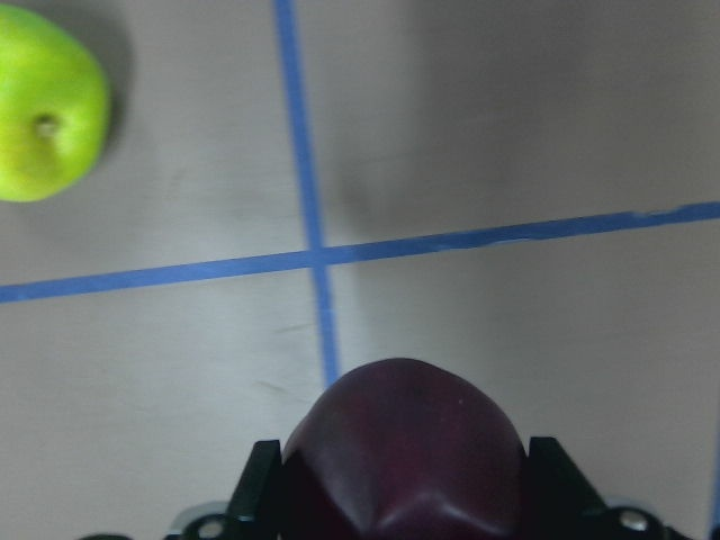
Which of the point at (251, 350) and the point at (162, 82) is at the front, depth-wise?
The point at (162, 82)
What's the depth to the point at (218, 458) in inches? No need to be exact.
13 inches
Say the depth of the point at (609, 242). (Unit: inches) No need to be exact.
11 inches
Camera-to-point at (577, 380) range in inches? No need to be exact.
12 inches
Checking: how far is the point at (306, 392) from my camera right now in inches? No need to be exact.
12 inches
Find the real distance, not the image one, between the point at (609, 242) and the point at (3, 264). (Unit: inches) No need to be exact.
13 inches
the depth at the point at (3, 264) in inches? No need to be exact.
11 inches
